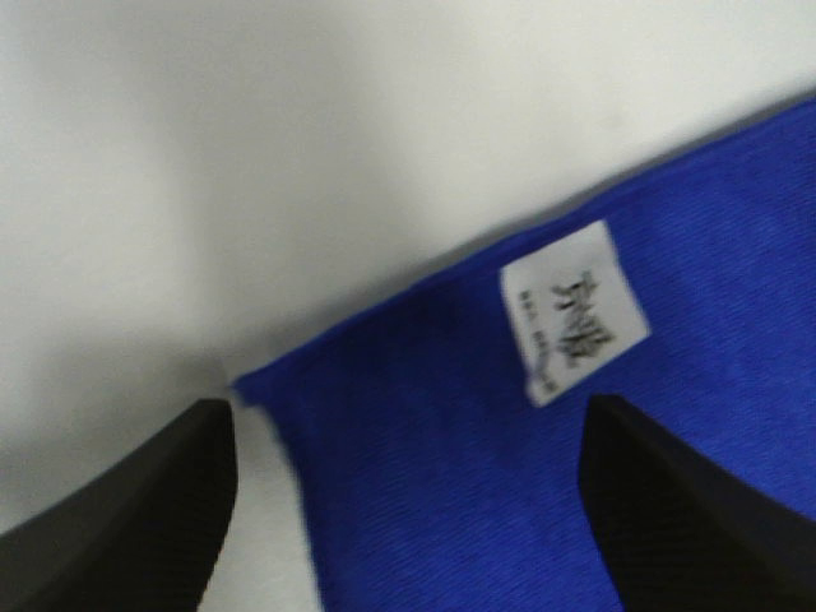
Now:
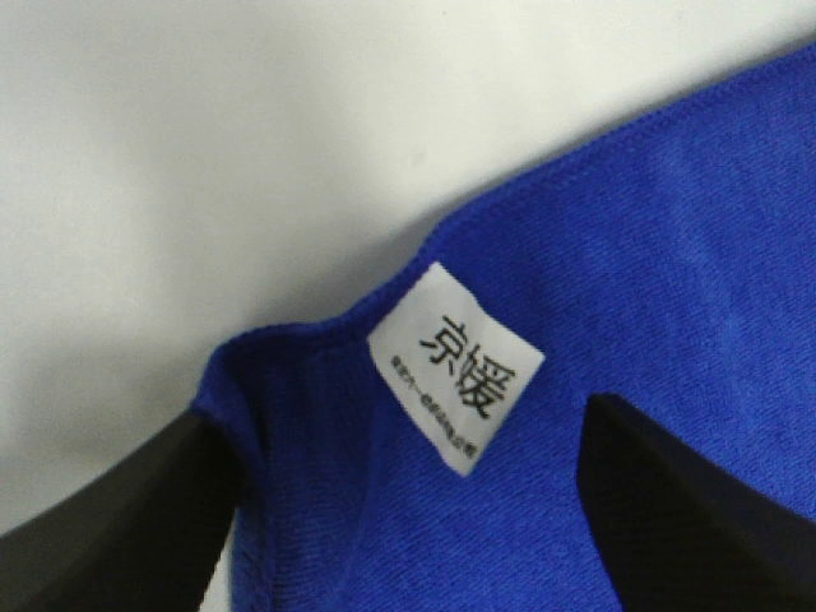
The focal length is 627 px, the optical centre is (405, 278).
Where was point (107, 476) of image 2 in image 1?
on the gripper
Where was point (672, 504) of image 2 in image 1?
on the gripper
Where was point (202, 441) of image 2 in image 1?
on the gripper
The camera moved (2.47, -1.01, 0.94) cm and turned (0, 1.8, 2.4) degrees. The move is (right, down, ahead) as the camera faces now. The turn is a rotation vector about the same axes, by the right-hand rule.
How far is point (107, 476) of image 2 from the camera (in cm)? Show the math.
Match in image 1: it moves with the camera, so can't triangulate
Depth by eye ≈ 8.8 cm
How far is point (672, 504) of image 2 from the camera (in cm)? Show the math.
Match in image 1: it moves with the camera, so can't triangulate
Depth by eye ≈ 8.6 cm
